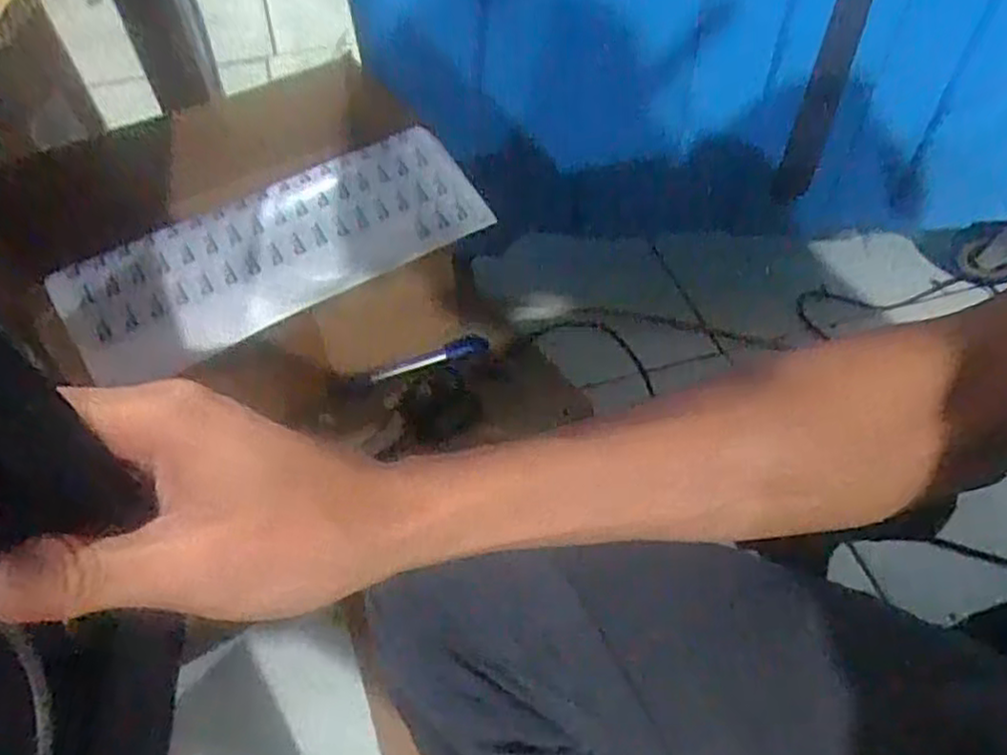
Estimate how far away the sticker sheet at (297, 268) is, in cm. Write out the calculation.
Edges: (69, 341), (469, 180)
True span ≈ 27.2 cm
Span in the image = sqrt((469 - 69)^2 + (341 - 180)^2) = 431 px
Focal length ≈ 730 px
Distance from the camera = focal length * true span / span in the image = 730 * 27.2 / 431 = 46.1 cm
